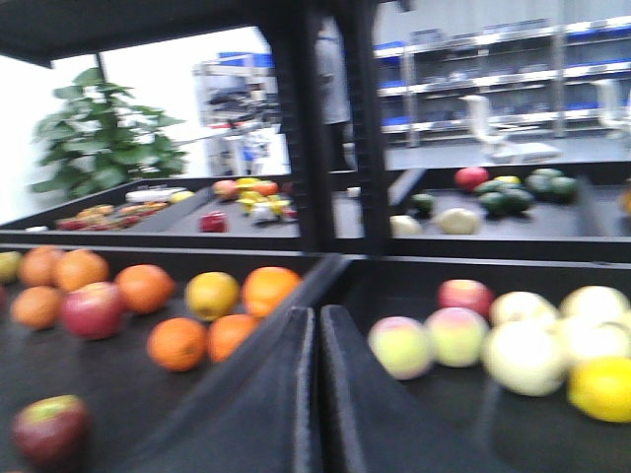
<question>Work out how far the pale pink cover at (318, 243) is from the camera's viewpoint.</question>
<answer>Not in frame</answer>
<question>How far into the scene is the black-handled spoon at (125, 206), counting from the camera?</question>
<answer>Not found</answer>
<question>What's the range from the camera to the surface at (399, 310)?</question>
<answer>31.8 inches</answer>
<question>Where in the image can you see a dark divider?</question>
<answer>(331, 271)</answer>
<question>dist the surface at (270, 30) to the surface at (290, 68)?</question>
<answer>2.7 inches</answer>
